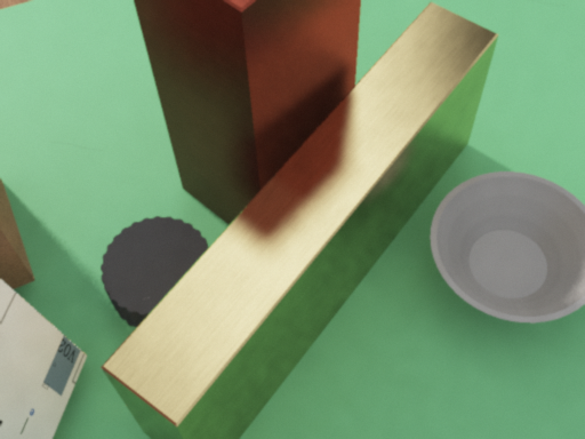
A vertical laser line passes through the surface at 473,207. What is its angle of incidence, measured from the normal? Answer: 48°
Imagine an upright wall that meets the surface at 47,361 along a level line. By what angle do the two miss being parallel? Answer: 14°
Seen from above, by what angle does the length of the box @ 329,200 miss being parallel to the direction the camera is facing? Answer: 39°
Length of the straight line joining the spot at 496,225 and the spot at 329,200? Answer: 119 millimetres
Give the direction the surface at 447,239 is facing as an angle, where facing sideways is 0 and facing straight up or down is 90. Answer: 42°
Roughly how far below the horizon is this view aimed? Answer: 59°
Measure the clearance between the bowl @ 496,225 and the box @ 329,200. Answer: 14 millimetres
